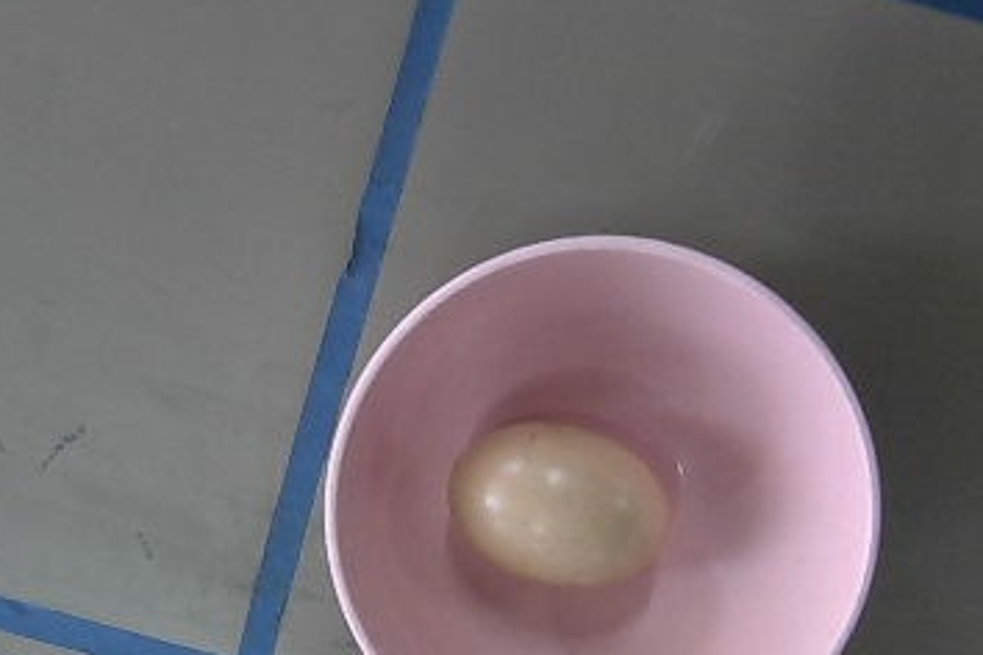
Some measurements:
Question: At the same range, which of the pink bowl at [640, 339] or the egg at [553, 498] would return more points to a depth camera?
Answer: the pink bowl

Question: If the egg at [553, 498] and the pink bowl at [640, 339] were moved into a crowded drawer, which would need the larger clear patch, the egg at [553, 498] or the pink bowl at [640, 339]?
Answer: the pink bowl

